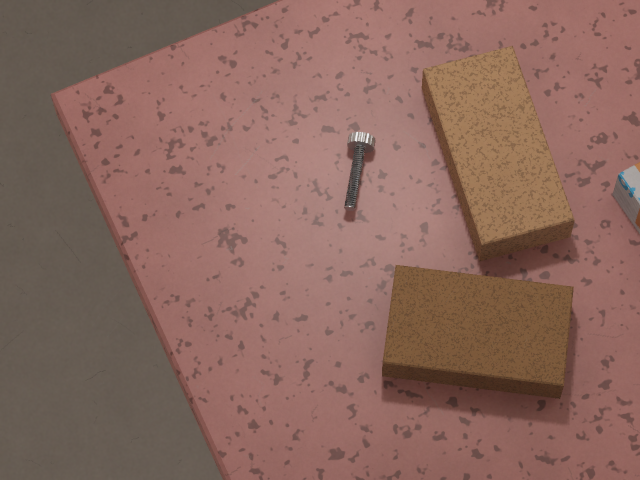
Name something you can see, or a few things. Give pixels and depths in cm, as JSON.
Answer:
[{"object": "box", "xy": [497, 153], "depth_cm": 106.6}]

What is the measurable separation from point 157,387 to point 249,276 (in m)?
0.805

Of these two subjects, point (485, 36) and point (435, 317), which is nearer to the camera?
point (435, 317)

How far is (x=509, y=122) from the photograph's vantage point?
3.520 ft

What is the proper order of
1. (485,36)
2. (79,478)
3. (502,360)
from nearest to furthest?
(502,360), (485,36), (79,478)

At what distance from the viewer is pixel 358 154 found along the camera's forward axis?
1.083 meters

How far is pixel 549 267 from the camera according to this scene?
42.05 inches

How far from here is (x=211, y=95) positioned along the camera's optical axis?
110.8cm

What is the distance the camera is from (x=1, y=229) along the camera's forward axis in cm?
191.8

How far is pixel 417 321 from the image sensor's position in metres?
1.035

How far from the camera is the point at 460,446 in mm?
1033

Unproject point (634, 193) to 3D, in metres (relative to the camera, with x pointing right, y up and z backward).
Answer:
(0.159, 0.023, -1.052)

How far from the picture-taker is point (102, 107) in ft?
3.630

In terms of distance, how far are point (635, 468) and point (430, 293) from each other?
0.133 m

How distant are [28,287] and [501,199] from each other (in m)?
0.914

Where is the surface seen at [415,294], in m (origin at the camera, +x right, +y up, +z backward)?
(0.048, -0.027, -1.040)

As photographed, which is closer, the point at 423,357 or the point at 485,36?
the point at 423,357

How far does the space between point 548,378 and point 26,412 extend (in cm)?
91.2
